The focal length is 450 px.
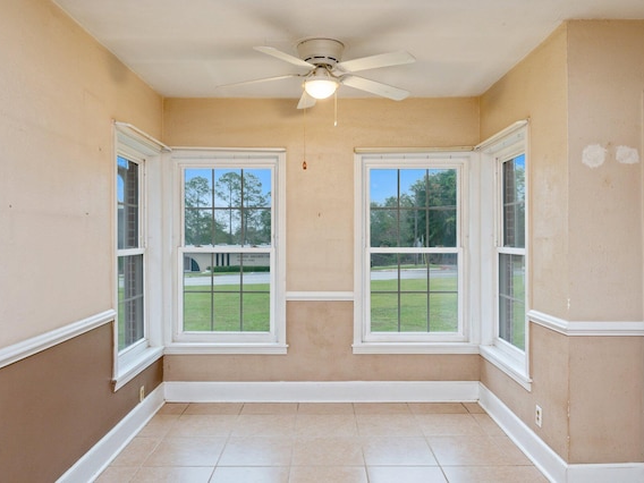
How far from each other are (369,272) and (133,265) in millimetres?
1954

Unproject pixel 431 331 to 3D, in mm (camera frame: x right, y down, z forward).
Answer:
(965, 795, 4009)

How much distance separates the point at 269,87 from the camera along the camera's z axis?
356 cm

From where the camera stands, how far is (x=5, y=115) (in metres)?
1.90

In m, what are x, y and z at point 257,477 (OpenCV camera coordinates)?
(-0.38, 1.40, 2.67)

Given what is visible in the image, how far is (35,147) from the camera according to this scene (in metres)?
2.11

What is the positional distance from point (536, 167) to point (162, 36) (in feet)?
7.97

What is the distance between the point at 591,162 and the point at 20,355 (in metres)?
3.03

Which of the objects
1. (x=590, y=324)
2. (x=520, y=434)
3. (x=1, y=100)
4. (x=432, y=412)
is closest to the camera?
(x=1, y=100)

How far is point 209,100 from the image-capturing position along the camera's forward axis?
382 centimetres

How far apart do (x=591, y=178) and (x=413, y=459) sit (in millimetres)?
1995

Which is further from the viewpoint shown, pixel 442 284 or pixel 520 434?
pixel 442 284

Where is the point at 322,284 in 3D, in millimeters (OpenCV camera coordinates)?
(4, 363, 3866)

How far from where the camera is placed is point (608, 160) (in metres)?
2.52

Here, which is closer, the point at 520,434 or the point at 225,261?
the point at 520,434

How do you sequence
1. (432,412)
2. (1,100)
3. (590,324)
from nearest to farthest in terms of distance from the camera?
(1,100) → (590,324) → (432,412)

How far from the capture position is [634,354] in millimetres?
2528

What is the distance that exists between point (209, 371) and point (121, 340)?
2.66 ft

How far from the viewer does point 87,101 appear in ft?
8.51

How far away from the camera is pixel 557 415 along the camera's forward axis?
104 inches

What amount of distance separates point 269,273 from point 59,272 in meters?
1.89

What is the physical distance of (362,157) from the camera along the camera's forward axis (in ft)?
12.8

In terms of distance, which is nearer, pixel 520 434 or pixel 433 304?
pixel 520 434
